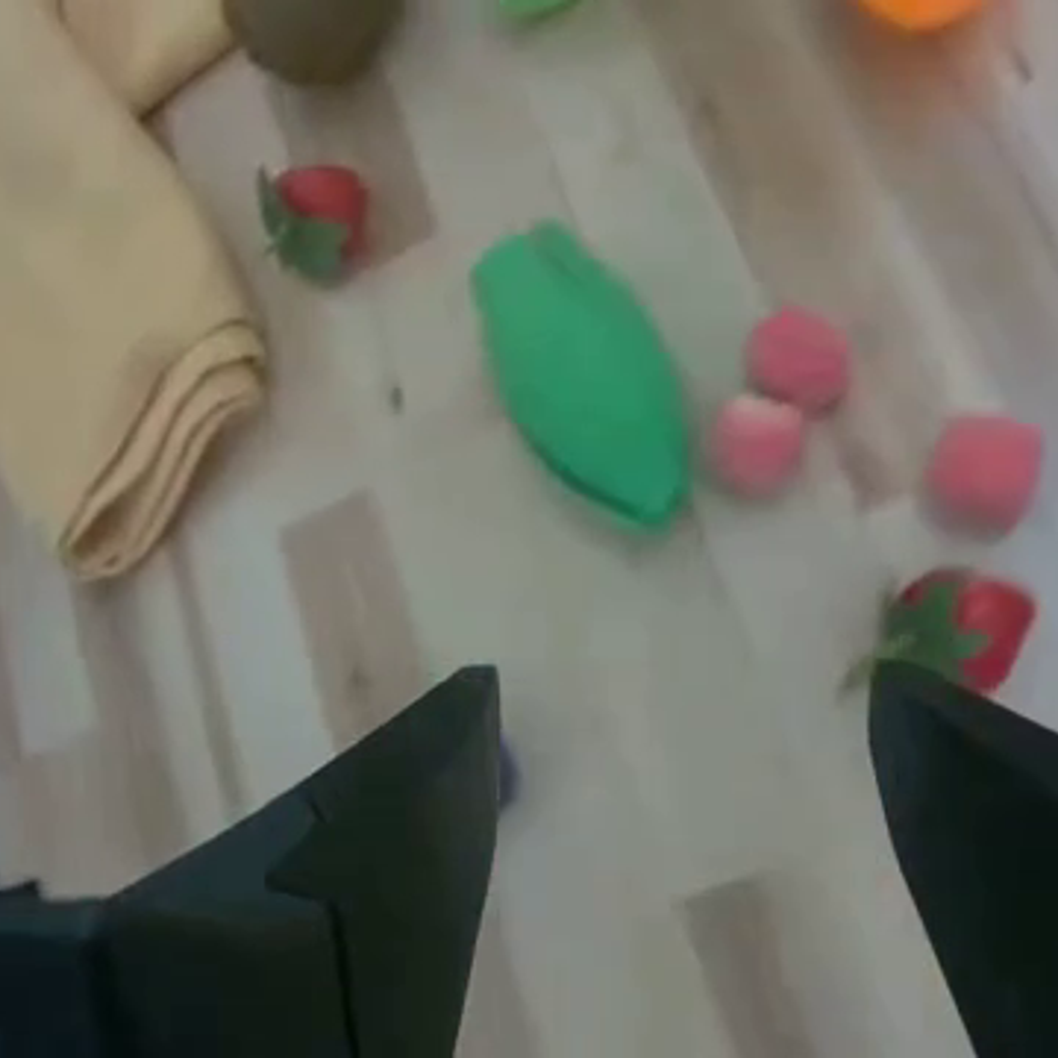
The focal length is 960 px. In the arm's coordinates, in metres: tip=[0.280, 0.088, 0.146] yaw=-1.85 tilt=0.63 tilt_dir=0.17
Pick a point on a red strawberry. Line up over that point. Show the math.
Red strawberry: pixel (315, 201)
Spot straight below the gripper: (816, 714)
Offset right in the image ≈ -0.150 m
Offset up in the image ≈ 0.164 m
Image right, in the arm's axes = (cos(yaw), sin(yaw)) = (cos(-1.85), sin(-1.85)) = (-0.276, -0.961)
Image up, in the arm's axes = (-sin(yaw), cos(yaw)) = (0.961, -0.276)
Move = offset right × image right + offset up × image up = -0.150 × (-0.276, -0.961) + 0.164 × (0.961, -0.276) = (0.199, 0.099) m
Goal = tip + move = (0.280, 0.088) + (0.199, 0.099) = (0.479, 0.187) m
Distance to move = √(0.199² + 0.099²) = 0.222 m
Lined up before the move (within 0.02 m)? 0.222 ≥ 0.02, so no
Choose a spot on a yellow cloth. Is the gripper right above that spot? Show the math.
Yellow cloth: pixel (60, 304)
Spot straight below the gripper: (816, 714)
Offset right in the image ≈ -0.262 m
Offset up in the image ≈ 0.148 m
Image right, in the arm's axes = (cos(yaw), sin(yaw)) = (cos(-1.85), sin(-1.85)) = (-0.276, -0.961)
Image up, in the arm's axes = (-sin(yaw), cos(yaw)) = (0.961, -0.276)
Move = offset right × image right + offset up × image up = -0.262 × (-0.276, -0.961) + 0.148 × (0.961, -0.276) = (0.215, 0.211) m
Goal = tip + move = (0.280, 0.088) + (0.215, 0.211) = (0.495, 0.299) m
Distance to move = √(0.215² + 0.211²) = 0.301 m
Lined up (within 0.02 m)? 0.301 ≥ 0.02, so no
